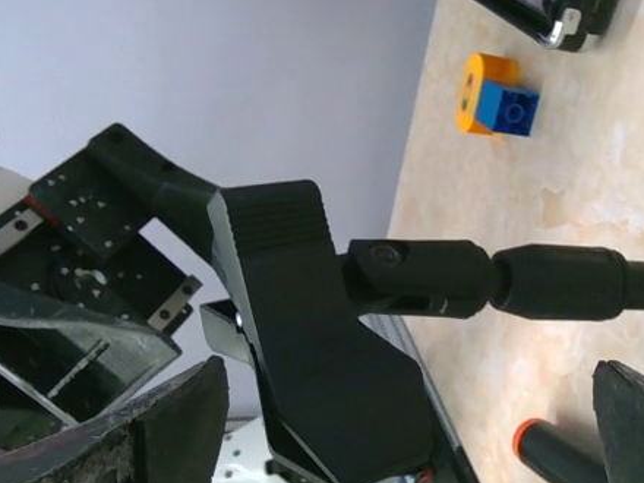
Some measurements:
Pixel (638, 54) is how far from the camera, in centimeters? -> Looks like 35 cm.
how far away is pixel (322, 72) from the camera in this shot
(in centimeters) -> 74 cm, roughly.
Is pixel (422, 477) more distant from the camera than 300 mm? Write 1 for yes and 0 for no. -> 1
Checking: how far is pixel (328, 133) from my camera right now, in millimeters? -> Approximately 779 mm.
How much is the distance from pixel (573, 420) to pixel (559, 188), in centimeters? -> Close to 16 cm.
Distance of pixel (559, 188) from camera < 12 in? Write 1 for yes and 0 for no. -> 0
